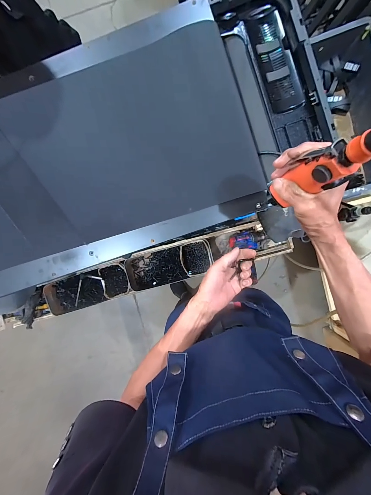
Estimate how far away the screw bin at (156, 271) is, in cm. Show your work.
Endpoints: (128, 277), (181, 263)
Real size ~ 20.9 cm
Apparent size = sqrt((181 - 128)**2 + (277 - 263)**2) = 55 px
Focal length ~ 220 px
Distance from the camera = focal length * real size / apparent size = 220 * 20.9 / 55 = 83.6 cm
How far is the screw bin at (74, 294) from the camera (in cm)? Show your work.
Endpoints: (45, 301), (102, 284)
Real size ~ 22.2 cm
Apparent size = sqrt((102 - 45)**2 + (301 - 284)**2) = 59 px
Distance from the camera = focal length * real size / apparent size = 220 * 22.2 / 59 = 82.8 cm
